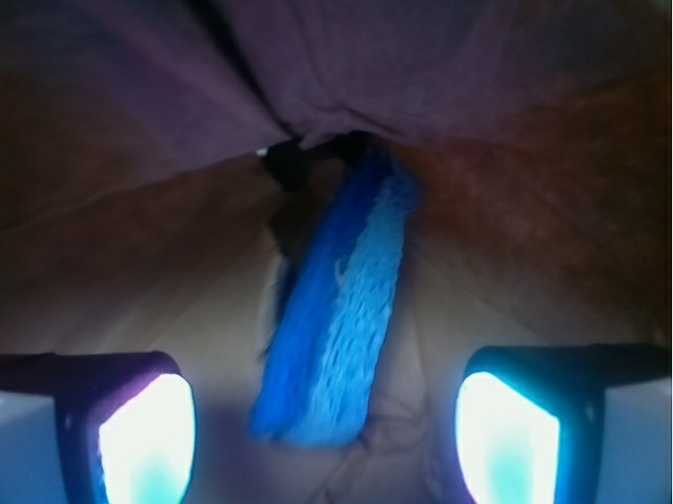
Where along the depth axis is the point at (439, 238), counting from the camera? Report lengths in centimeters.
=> 10.5 cm
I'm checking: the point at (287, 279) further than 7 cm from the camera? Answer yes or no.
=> yes
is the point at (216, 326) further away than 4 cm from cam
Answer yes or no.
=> yes
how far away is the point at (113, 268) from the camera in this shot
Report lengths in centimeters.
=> 10.6 cm
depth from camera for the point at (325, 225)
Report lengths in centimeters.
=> 8.8 cm
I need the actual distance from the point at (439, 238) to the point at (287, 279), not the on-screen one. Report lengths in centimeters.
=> 4.9 cm
